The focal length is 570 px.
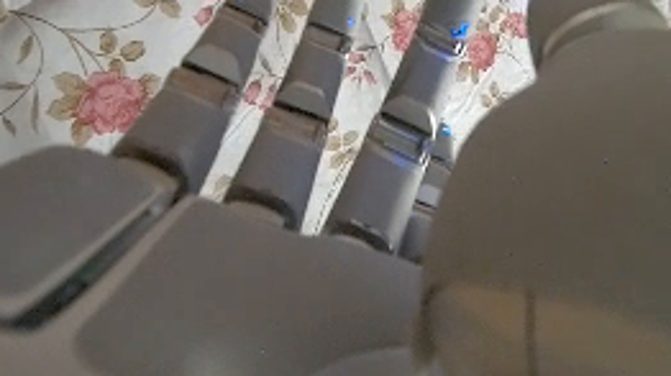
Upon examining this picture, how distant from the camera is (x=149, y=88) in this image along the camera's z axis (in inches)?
22.25

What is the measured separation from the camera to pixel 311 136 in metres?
0.14

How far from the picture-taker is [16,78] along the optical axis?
0.53 meters

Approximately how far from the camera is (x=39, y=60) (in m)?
0.53

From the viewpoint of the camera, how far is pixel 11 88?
0.53m

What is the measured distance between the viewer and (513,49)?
2.338 feet

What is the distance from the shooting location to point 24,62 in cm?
52.4

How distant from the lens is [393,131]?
0.14 metres

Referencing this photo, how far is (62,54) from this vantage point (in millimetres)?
533
